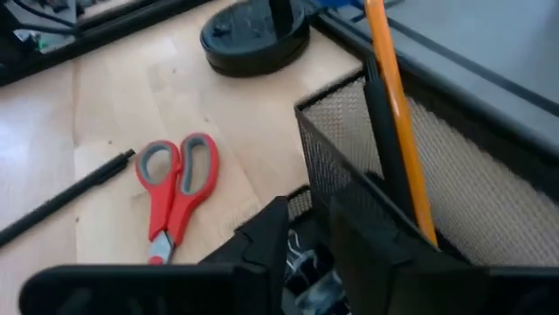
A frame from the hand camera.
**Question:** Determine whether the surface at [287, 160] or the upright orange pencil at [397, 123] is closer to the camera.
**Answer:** upright orange pencil at [397, 123]

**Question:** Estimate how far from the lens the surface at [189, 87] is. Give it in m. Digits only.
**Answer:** 0.318

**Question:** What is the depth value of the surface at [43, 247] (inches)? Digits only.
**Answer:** 8.7

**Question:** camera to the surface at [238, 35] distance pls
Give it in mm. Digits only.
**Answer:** 306

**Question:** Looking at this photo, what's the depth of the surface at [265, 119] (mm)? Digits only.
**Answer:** 264

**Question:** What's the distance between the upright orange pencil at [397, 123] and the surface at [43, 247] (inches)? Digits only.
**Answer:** 10.7

